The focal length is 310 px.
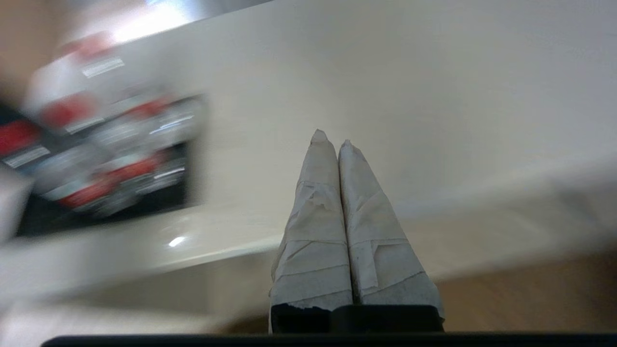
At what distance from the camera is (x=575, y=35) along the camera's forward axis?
1.832ft

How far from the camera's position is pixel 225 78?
0.650 meters

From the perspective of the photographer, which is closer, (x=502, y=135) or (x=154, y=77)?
(x=502, y=135)

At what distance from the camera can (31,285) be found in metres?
0.487

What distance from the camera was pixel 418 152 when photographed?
514 millimetres

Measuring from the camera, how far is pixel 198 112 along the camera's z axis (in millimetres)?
615

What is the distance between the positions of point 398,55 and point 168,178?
1.623ft

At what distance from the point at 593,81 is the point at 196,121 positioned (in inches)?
27.68

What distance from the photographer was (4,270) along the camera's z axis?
494 mm

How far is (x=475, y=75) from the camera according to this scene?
56.1cm

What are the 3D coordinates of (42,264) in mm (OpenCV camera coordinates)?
(-432, 146, 494)

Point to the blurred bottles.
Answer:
(106, 139)

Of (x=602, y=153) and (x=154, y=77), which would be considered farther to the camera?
(x=154, y=77)

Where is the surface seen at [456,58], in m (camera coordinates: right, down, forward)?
(0.277, -0.220, 0.584)

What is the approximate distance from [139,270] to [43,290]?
15.8cm

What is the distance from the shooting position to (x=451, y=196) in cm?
47.5

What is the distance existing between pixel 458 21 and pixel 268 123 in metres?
0.436
